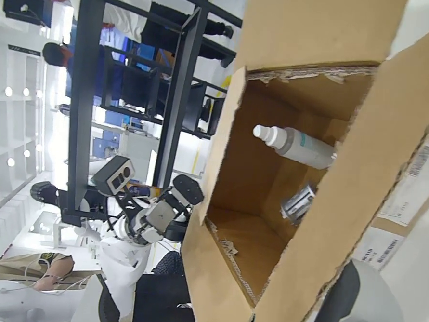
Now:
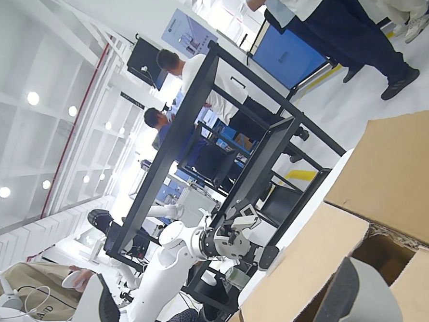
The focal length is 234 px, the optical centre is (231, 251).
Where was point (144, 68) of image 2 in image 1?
[23, 7]
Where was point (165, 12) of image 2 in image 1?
out of view
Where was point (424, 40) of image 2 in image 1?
out of view
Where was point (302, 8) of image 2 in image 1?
out of view
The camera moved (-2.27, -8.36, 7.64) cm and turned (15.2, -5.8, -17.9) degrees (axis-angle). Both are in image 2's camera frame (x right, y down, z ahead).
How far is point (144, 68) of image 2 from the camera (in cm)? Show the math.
Same point in image 1: (23, 7)
Lens distortion: too large to triangulate
Depth ≈ 318.6 cm
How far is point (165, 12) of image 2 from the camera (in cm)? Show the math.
Same point in image 1: out of view, so can't triangulate
Depth ≈ 286.1 cm
